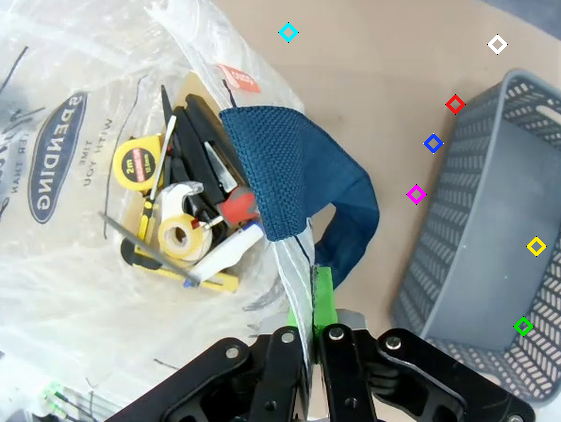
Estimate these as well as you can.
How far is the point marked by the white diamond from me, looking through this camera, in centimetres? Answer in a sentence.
Measured from the camera, the point marked by the white diamond is 35.5 cm away.
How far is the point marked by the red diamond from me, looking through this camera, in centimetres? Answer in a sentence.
The point marked by the red diamond sits 36.7 cm from the camera.
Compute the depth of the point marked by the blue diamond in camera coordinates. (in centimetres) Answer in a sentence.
Relative to the camera, the point marked by the blue diamond sits at a depth of 37.2 cm.
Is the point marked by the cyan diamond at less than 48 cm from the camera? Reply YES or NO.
YES.
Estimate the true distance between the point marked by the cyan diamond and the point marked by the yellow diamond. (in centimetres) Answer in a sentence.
The point marked by the cyan diamond and the point marked by the yellow diamond are 42.4 cm apart.
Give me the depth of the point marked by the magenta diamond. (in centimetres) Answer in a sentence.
The camera's distance to the point marked by the magenta diamond comes out to 37.8 cm.
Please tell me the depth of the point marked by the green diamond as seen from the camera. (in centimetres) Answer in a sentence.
The distance from the camera to the point marked by the green diamond is 37.0 cm.
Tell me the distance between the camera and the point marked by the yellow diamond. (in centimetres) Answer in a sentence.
Relative to the camera, the point marked by the yellow diamond sits at a depth of 36.8 cm.
